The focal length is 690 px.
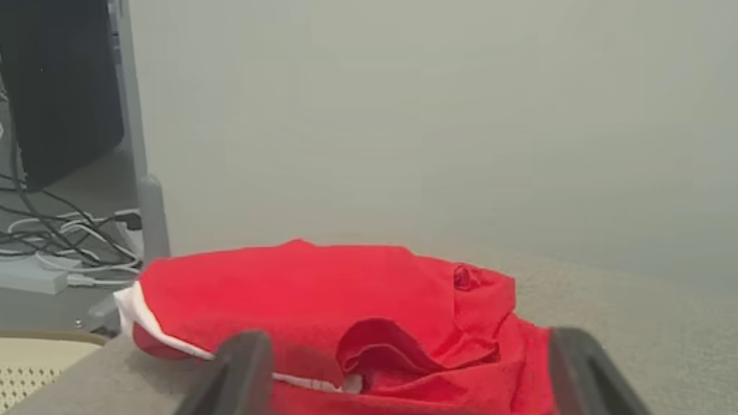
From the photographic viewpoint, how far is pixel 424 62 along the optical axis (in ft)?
2.695

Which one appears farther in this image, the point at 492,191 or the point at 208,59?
the point at 208,59

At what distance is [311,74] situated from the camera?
897mm

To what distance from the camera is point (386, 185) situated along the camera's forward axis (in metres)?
0.894

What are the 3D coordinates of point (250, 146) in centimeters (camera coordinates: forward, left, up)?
(97.7, 15.9, 8.2)

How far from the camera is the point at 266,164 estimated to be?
3.201 feet

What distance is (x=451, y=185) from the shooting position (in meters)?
0.851

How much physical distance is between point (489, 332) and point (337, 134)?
586 millimetres

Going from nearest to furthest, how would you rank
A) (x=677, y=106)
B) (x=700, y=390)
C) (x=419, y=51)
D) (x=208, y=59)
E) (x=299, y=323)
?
(x=299, y=323) → (x=700, y=390) → (x=677, y=106) → (x=419, y=51) → (x=208, y=59)

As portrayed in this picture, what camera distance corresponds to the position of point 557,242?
31.64 inches

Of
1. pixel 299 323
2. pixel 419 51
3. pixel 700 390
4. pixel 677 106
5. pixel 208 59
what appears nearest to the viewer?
pixel 299 323

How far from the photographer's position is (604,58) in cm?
72.5

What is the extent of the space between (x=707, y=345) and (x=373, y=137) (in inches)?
22.01

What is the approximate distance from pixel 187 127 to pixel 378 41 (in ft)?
1.088

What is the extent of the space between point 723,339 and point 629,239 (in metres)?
0.387

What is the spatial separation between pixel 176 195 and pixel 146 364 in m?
0.719

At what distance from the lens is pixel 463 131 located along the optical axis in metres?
0.824

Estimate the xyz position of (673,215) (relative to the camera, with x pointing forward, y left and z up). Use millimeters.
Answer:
(734, -330, -7)

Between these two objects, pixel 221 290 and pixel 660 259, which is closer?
pixel 221 290

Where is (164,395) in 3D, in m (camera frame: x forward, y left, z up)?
(0.348, 0.103, -0.095)

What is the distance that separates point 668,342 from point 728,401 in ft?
0.204

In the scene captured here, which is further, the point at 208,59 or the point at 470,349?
the point at 208,59

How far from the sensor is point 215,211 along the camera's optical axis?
1044mm
